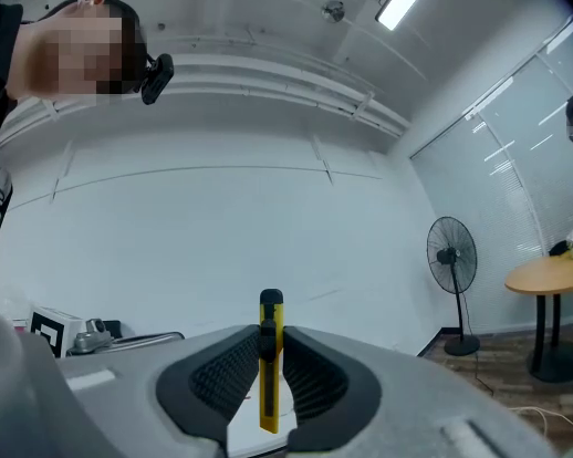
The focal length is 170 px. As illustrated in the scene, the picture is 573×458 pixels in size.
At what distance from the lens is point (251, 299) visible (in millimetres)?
924

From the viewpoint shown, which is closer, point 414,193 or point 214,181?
point 214,181

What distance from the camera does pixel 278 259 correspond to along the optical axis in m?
1.09

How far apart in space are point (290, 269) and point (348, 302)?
1.719ft

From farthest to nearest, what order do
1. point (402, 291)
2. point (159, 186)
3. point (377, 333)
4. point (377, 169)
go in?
point (377, 169) > point (402, 291) > point (377, 333) > point (159, 186)

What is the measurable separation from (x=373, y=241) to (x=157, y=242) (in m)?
1.71

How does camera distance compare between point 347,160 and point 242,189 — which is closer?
point 242,189

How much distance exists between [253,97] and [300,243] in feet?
6.17

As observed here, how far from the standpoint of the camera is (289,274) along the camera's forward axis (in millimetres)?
1070

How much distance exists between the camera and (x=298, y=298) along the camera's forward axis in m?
1.03

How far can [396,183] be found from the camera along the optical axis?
213.4cm

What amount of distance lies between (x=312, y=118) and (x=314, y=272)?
193.0 cm

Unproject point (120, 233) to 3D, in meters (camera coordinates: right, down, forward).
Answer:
(-1.031, 0.007, 0.765)

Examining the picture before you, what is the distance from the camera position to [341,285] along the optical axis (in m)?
1.17

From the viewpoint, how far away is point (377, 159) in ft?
7.15

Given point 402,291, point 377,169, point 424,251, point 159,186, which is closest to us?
point 159,186

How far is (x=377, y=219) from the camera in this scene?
1.63 m

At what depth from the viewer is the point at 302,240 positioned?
3.978ft

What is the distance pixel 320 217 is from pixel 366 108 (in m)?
1.47

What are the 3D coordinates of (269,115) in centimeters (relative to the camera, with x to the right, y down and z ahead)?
(-17.5, -127.7, 170.5)

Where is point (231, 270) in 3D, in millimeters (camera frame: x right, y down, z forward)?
(-329, 248, 952)

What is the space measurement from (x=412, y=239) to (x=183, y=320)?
7.699ft

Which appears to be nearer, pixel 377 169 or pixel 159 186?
pixel 159 186
